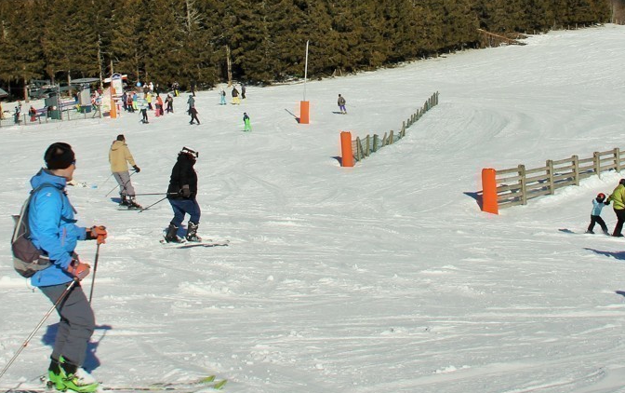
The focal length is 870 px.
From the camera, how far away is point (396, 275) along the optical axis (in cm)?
1172

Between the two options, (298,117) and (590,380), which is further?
(298,117)

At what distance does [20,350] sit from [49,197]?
131cm

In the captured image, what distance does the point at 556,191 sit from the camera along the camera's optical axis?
71.0 feet

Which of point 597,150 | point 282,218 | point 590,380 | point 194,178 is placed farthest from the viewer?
point 597,150

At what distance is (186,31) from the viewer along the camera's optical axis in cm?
7006

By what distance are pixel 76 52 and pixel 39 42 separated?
14.4 feet

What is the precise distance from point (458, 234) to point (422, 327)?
746 centimetres

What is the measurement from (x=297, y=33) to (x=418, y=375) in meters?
62.2

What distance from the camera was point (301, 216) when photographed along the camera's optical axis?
17363 millimetres

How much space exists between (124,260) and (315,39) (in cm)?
5755

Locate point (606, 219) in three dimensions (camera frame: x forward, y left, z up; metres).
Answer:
(18.75, -6.35, -0.48)

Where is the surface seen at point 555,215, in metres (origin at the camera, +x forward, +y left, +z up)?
(19.62, -5.49, -0.42)

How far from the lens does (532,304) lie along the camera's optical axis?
33.1ft

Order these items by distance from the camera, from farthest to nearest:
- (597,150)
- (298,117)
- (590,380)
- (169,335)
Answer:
(298,117)
(597,150)
(169,335)
(590,380)

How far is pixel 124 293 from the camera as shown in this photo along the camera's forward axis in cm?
996

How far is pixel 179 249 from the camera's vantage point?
1264 centimetres

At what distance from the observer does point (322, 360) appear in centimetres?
740

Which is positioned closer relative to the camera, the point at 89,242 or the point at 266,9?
the point at 89,242

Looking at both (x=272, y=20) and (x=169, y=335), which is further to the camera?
(x=272, y=20)

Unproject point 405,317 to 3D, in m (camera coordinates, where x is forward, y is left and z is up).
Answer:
(9.22, -0.98, -1.26)

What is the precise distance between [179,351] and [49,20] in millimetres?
73960

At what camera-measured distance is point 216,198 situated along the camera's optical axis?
20.8 meters
